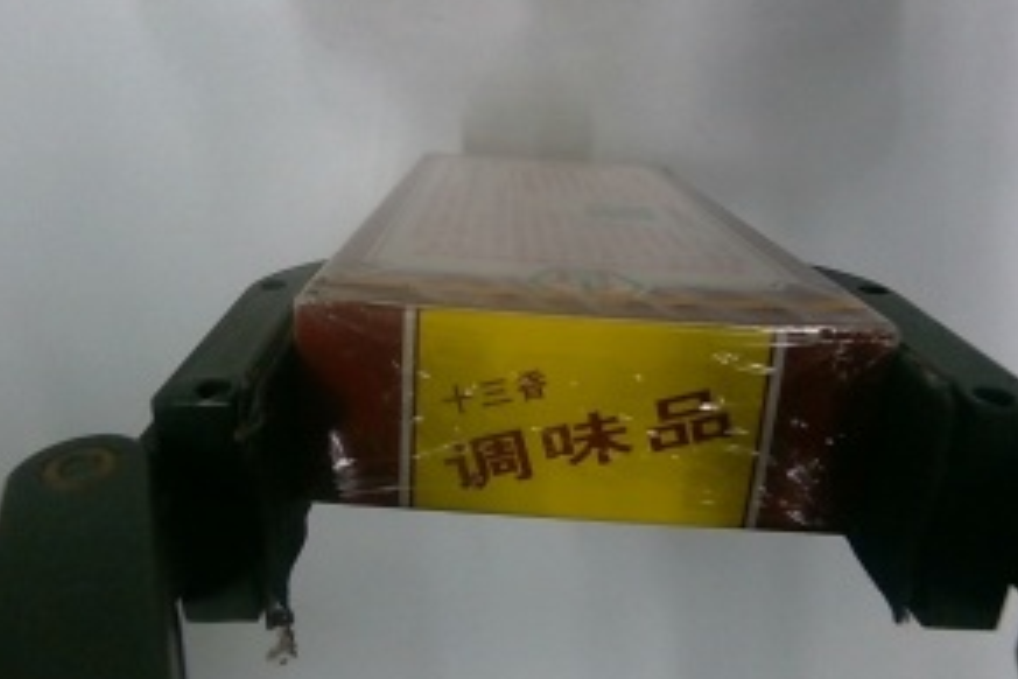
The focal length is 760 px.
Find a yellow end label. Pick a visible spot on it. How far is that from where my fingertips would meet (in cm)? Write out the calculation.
Where the fingertips would meet: at (545, 327), depth: about 11.2 cm
Yellow end label: at (585, 414), depth: about 6.9 cm
Forward = object depth - fingertip depth = 6.9 - 11.2 = -4.3 cm
Right of the fingertips: about 0.0 cm
Down from the fingertips: about 0.5 cm
Straight-line distance = sqrt(forward^2 + right^2 + down^2) = sqrt((-4.3)^2 + 0.0^2 + 0.5^2) = 4.3 cm
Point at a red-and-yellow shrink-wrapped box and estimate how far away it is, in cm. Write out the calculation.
Location: (582, 358)
Edges: (298, 321), (888, 360)
Apparent size = sqrt((888 - 298)^2 + (360 - 321)^2) = 591 px
Real size: about 5.6 cm
Distance from the camera = focal length * real size / apparent size = 760 * 5.6 / 591 = 7.2 cm
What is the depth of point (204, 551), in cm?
7.1
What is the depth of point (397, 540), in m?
0.252
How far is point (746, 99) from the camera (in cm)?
21.3
